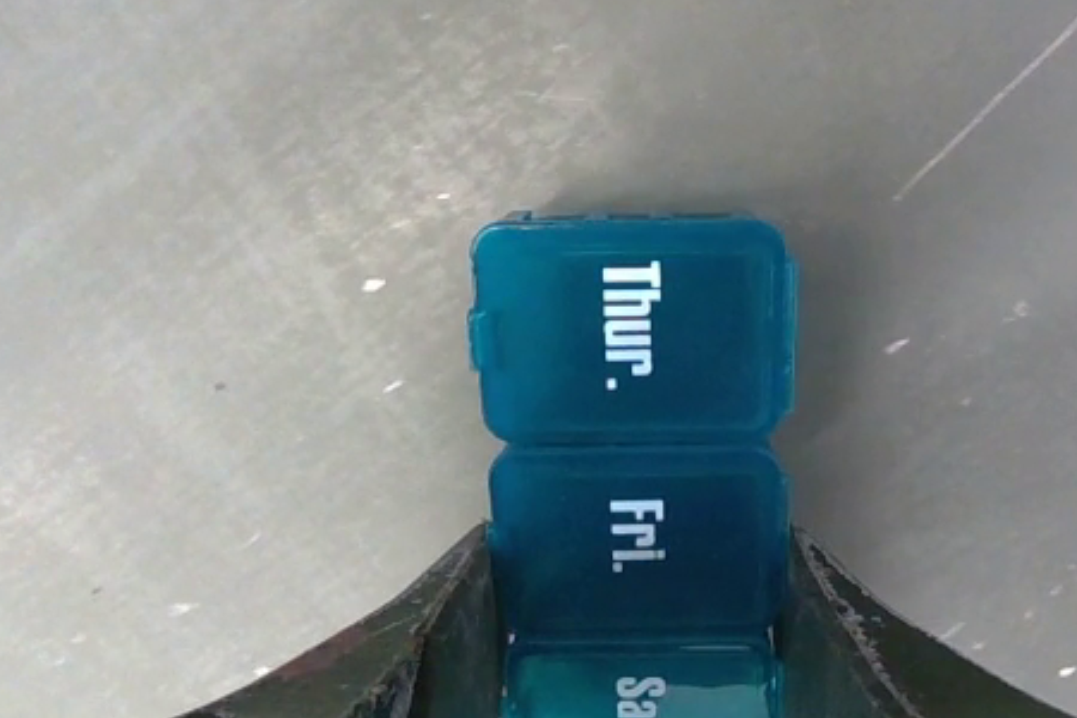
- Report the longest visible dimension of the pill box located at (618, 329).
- 41 mm.
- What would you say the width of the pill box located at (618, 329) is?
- 28 mm.
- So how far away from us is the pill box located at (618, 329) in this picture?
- 117 mm.
